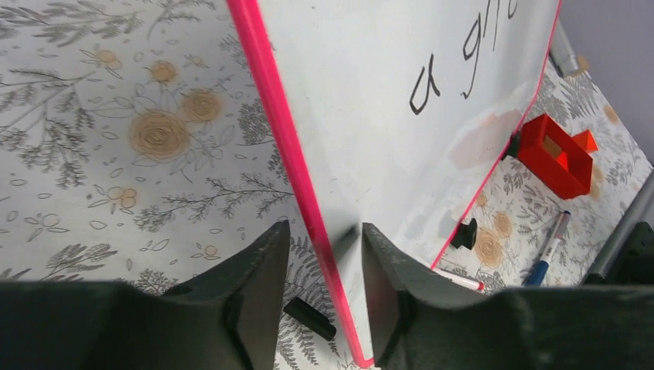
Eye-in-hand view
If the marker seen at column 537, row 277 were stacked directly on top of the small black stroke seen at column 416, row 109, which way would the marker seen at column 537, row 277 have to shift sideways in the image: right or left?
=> Left
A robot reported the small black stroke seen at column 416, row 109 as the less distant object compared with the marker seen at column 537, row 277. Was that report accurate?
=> Yes
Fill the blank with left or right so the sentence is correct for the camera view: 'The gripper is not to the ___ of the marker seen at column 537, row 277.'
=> Right
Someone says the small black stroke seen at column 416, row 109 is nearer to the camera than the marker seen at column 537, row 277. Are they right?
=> Yes
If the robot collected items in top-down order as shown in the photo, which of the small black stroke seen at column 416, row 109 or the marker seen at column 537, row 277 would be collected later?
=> The marker
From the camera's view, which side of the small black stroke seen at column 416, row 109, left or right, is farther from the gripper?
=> Right
